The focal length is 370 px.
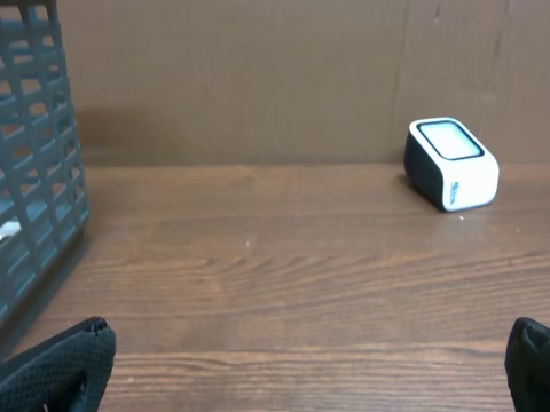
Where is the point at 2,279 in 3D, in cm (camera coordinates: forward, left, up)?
(28.6, 19.8, -5.4)

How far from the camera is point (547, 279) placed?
350 mm

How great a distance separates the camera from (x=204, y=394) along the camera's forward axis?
0.27 metres

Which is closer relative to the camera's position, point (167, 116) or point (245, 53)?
point (245, 53)

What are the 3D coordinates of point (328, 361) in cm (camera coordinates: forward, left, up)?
(28.6, -4.2, -12.1)

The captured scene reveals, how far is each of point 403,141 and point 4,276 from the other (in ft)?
1.79

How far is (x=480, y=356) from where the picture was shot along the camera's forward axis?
0.916 feet

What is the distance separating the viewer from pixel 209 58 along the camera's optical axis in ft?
1.85

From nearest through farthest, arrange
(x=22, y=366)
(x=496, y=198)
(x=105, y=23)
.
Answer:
1. (x=22, y=366)
2. (x=496, y=198)
3. (x=105, y=23)

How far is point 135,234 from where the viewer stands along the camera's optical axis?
457 millimetres

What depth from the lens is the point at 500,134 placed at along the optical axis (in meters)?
0.59

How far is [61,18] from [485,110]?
653 millimetres

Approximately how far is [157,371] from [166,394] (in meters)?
0.02

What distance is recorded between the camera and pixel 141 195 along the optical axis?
550 millimetres

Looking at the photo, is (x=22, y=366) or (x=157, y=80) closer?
(x=22, y=366)

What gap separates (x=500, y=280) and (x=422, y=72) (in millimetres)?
344

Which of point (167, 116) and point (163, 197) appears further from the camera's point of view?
point (167, 116)

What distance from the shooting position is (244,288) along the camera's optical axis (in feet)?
1.19

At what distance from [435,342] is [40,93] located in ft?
1.26

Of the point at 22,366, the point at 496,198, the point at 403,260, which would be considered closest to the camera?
the point at 22,366

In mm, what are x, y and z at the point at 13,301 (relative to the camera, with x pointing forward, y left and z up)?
(300, 200, -73)

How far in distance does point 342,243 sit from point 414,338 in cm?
14.6

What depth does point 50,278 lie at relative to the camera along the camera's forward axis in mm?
380
